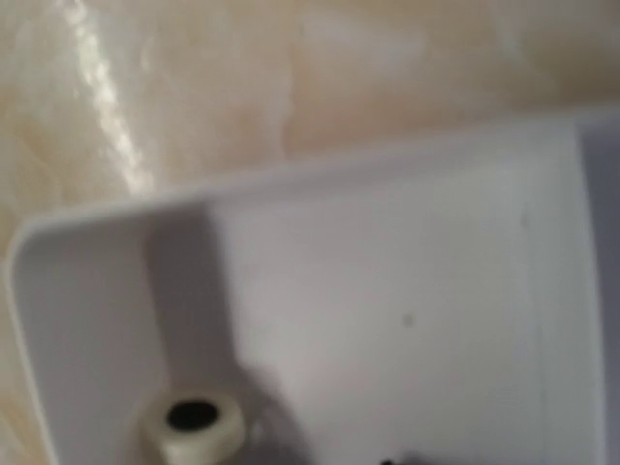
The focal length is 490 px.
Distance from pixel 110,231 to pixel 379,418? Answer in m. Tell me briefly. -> About 0.067 m.
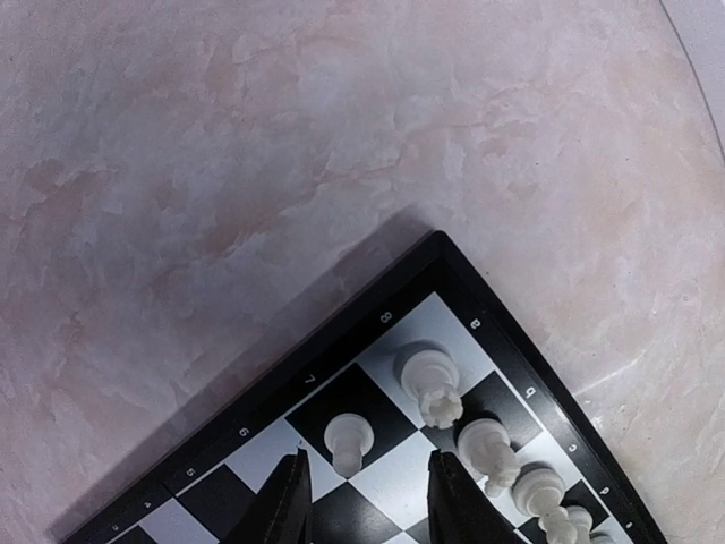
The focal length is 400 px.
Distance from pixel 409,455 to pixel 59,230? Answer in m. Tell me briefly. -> About 0.170 m.
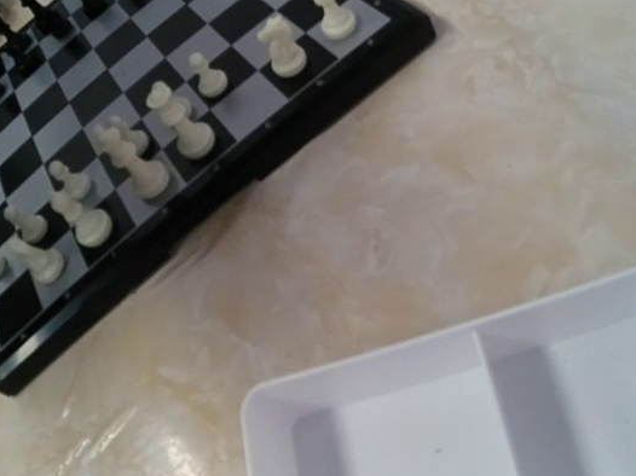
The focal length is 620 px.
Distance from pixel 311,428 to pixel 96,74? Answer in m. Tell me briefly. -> About 0.261 m.
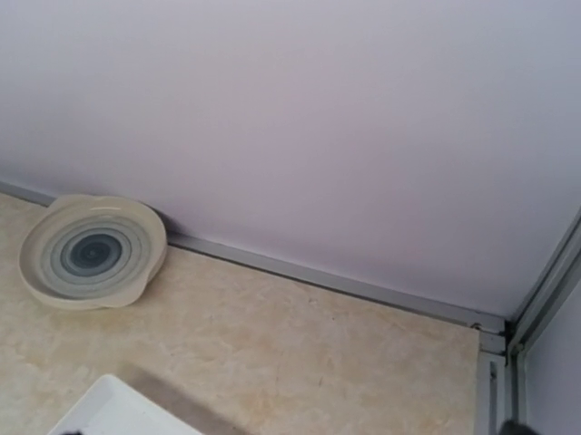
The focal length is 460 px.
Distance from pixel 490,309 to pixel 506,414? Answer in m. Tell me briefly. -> About 0.138 m.
